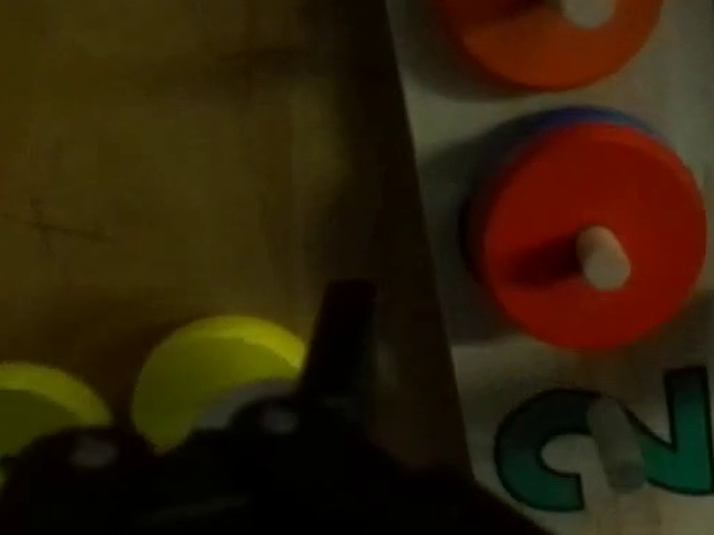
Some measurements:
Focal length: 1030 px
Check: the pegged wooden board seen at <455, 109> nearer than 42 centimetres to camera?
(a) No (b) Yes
b
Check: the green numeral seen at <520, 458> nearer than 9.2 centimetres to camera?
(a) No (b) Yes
a
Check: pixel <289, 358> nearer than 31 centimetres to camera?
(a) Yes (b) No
a
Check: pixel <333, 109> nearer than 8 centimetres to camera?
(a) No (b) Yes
a
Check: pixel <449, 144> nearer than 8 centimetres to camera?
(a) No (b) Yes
a
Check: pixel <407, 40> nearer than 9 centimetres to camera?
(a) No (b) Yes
a
